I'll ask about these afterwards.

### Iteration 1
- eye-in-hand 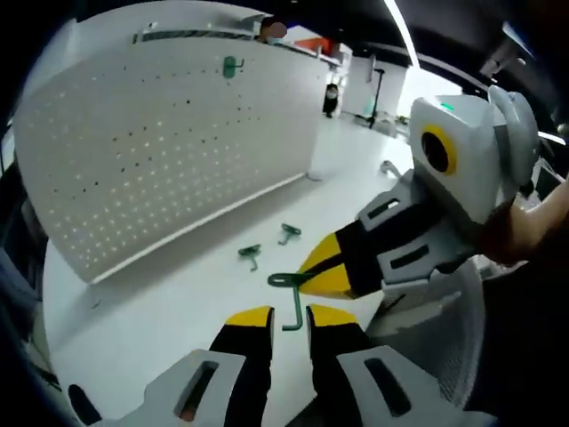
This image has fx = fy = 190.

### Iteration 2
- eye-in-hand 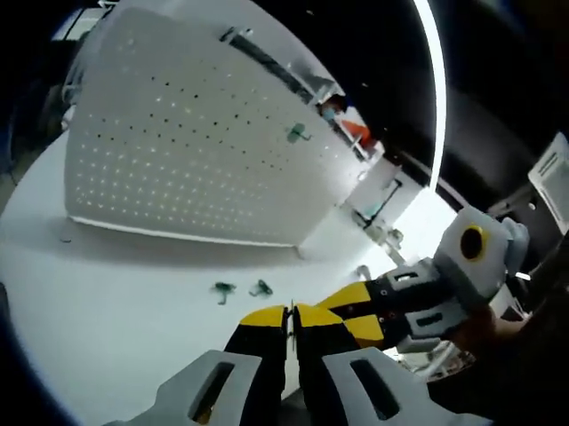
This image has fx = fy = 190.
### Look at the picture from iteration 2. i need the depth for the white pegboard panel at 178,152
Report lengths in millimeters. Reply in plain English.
Somewhere near 256mm.

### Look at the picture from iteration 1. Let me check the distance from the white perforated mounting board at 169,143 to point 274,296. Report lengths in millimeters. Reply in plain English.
Best guess: 303mm.


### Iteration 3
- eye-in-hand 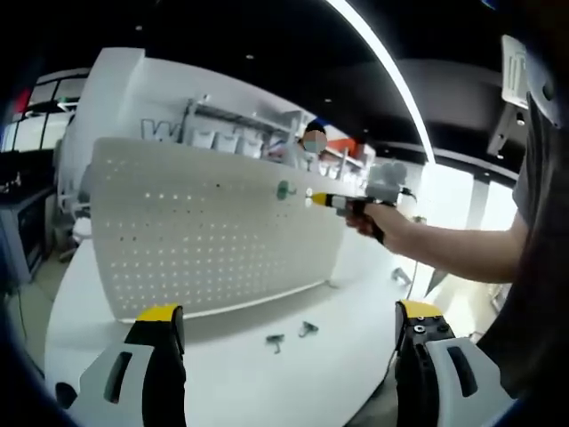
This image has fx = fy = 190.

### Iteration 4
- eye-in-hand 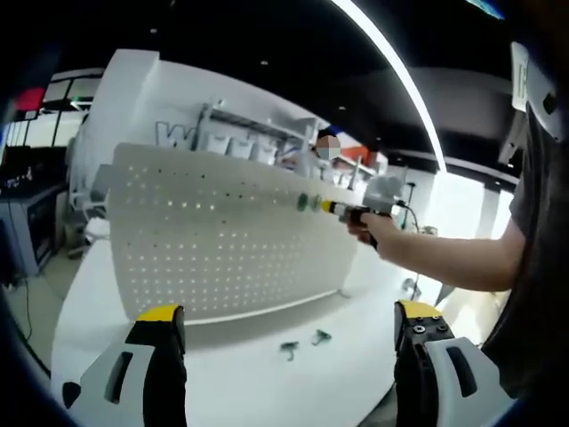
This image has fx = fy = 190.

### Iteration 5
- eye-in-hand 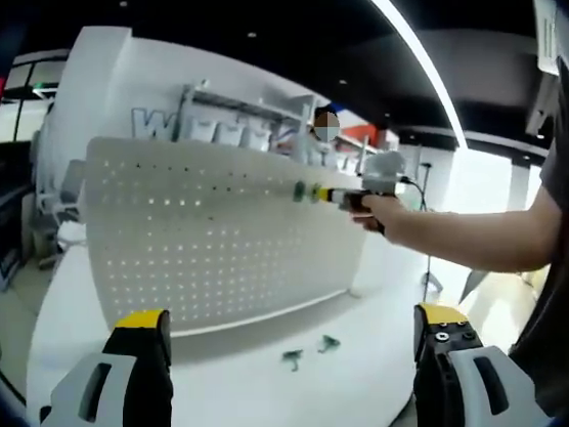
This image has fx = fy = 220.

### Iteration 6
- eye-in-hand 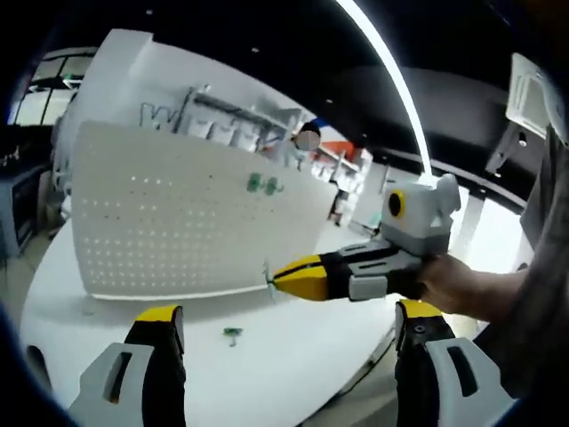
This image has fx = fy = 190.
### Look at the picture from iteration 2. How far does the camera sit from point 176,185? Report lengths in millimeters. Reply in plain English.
Roughly 293mm from the viewpoint.

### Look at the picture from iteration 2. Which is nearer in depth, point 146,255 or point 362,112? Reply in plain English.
Closer: point 146,255

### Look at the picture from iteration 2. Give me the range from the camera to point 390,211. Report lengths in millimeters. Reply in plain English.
Point 390,211 sits about 4617mm away.

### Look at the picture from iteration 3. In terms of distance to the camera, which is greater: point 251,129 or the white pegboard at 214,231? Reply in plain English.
My answer is point 251,129.

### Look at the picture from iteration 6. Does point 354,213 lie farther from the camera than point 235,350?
Yes

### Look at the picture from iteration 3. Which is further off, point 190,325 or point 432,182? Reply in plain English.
Point 432,182 is more distant.

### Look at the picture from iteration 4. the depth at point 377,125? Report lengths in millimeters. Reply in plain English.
I'd estimate 3139mm.

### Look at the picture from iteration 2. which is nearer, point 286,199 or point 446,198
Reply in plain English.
It's point 286,199.

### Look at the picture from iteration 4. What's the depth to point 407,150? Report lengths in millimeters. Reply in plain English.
Close to 3845mm.

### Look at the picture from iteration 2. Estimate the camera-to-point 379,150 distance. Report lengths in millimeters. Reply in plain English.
About 4394mm from the camera.

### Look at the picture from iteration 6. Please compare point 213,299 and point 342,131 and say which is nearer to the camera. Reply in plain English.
It looks like point 213,299 is nearer.

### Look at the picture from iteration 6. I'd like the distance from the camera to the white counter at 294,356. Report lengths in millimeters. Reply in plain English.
Approximately 338mm.

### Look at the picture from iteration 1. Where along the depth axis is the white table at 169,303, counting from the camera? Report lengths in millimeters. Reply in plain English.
The white table at 169,303 sits about 242mm away.

